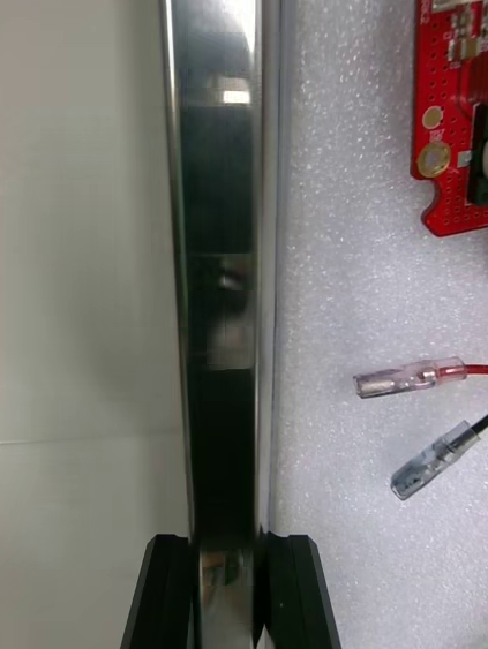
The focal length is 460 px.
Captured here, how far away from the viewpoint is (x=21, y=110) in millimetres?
96

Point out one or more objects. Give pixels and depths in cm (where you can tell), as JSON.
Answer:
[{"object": "circuit board", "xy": [474, 110], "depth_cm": 10.4}, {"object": "red cable", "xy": [420, 376]}, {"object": "black cable", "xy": [437, 457]}]

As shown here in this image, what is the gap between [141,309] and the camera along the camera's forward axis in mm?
115

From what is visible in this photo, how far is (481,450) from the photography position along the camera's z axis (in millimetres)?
142

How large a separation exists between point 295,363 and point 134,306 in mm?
47

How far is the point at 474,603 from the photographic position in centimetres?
16.8

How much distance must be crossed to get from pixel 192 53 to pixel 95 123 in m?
0.04

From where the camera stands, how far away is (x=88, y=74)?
9.4 centimetres

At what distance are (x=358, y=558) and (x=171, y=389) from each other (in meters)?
0.09

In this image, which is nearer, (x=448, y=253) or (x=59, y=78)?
(x=59, y=78)

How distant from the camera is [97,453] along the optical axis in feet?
0.43

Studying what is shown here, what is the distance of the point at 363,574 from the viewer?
6.28 inches

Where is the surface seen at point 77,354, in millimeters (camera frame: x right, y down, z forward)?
(-44, 8, 119)

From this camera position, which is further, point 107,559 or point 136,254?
point 107,559

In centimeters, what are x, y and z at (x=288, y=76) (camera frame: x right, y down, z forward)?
(1.0, -5.5, 10.1)

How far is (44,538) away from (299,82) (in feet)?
0.49

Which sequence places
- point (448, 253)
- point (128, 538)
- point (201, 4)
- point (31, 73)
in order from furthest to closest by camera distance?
point (128, 538) > point (448, 253) > point (31, 73) > point (201, 4)

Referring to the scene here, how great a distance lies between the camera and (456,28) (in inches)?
3.86
